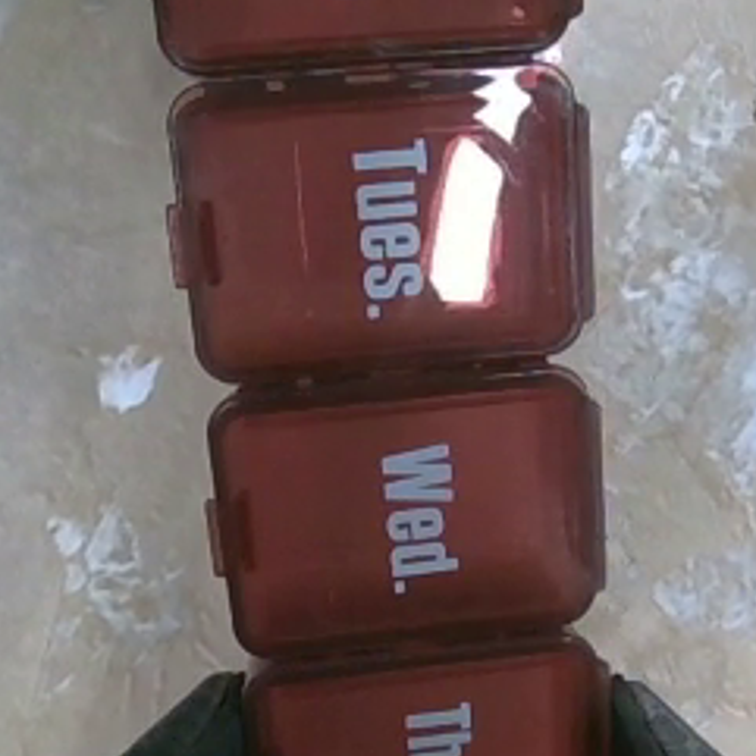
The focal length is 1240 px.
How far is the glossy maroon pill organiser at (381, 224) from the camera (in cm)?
12.0
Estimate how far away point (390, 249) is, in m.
0.118
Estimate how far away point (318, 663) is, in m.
0.132
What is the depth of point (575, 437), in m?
0.127
